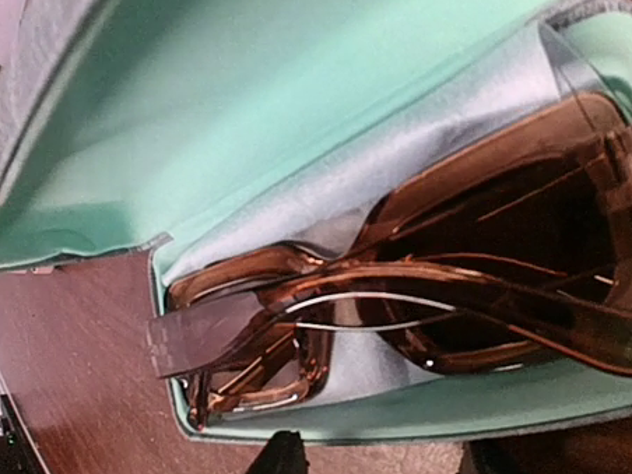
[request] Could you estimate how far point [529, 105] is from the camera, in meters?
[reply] about 0.071 meters
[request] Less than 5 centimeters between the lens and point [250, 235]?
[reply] no
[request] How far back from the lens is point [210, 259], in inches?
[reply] about 4.7 inches
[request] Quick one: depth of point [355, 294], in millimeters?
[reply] about 92 millimeters
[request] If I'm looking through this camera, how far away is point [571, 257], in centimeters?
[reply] about 7.1 centimeters
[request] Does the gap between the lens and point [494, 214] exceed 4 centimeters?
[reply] yes
